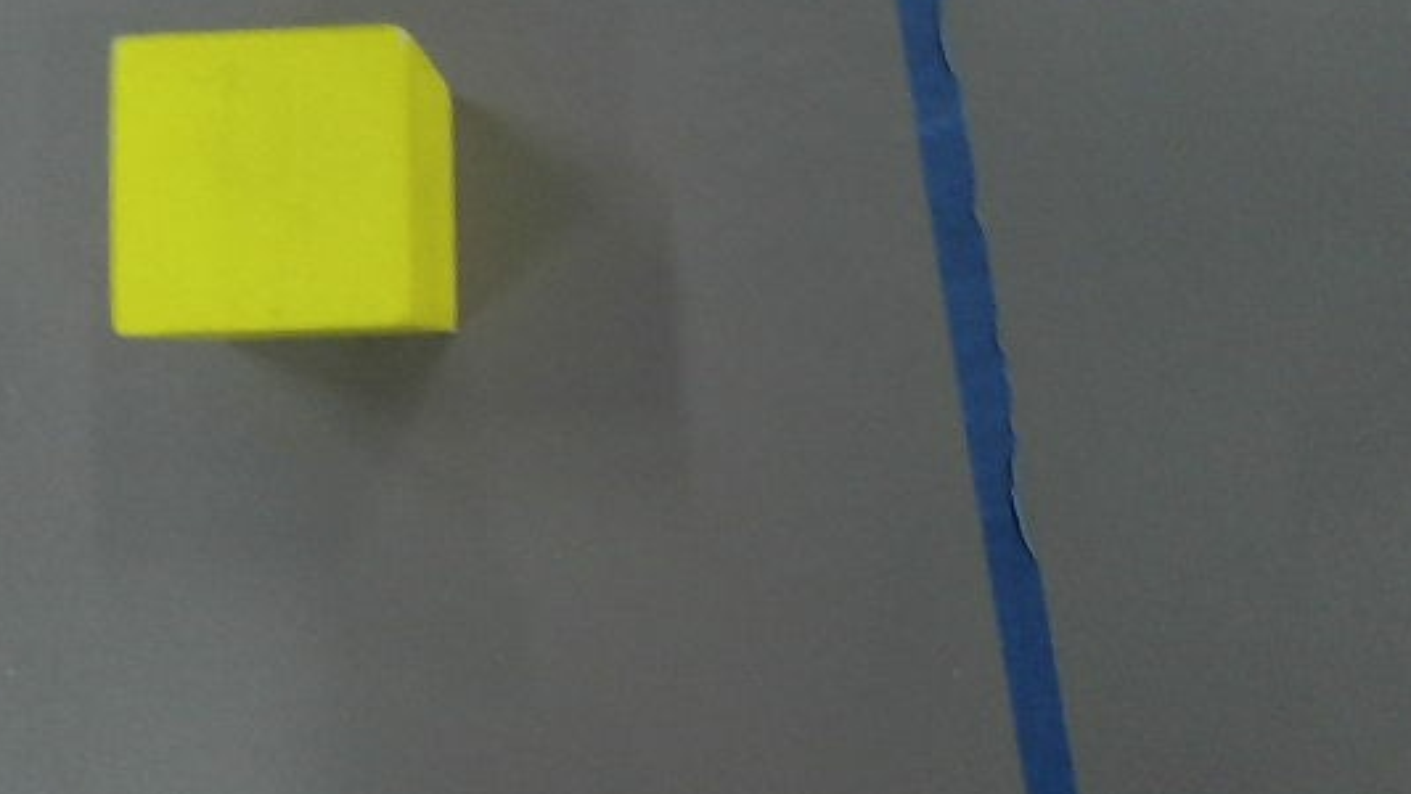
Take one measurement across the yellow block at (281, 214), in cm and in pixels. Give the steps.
Actual span ≈ 4.8 cm
Opposite edges: (278, 31), (284, 333)
Apparent span = √((284 − 278)² + (333 − 31)²) = 302 px
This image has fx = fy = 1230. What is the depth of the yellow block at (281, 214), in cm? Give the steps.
Depth = focal length × actual span ÷ apparent span = 1230 × 4.8 ÷ 302 = 19.5 cm
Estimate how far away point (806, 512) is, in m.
0.25
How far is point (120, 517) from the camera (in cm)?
25.5
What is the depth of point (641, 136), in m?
0.25
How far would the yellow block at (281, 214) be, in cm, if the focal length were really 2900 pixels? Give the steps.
Depth = focal length × actual span ÷ apparent span = 2900 × 4.8 ÷ 302 = 46.1 cm
